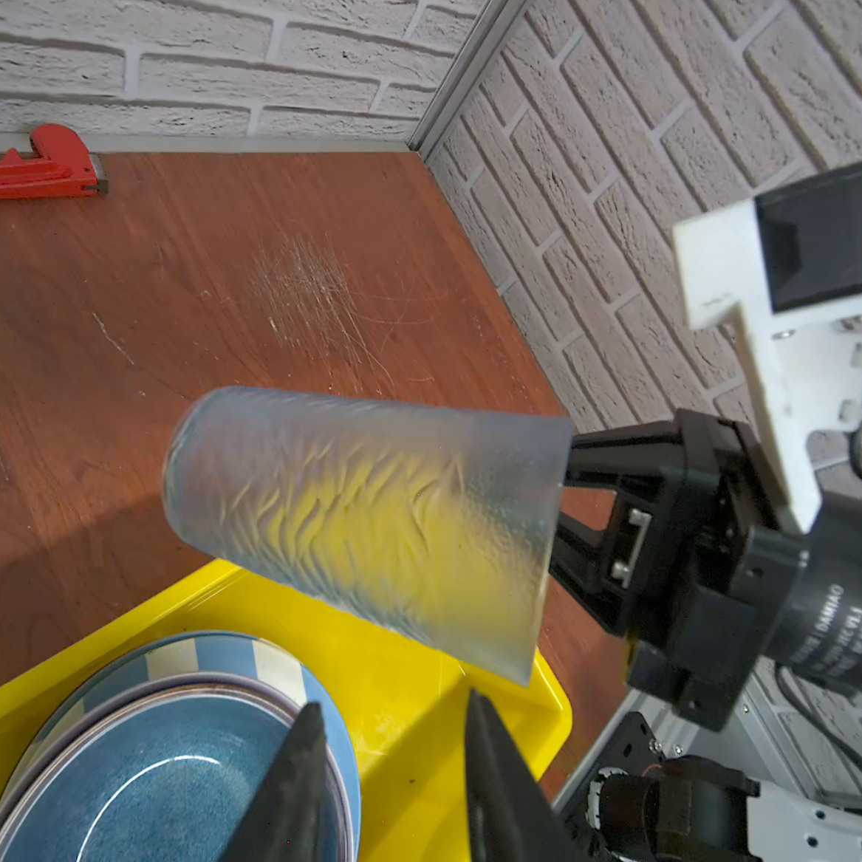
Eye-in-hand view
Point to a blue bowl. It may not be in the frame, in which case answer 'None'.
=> (162,789)
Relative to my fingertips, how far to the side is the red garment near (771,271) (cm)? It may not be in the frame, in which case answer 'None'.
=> None
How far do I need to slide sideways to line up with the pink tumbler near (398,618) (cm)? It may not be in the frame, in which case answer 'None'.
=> None
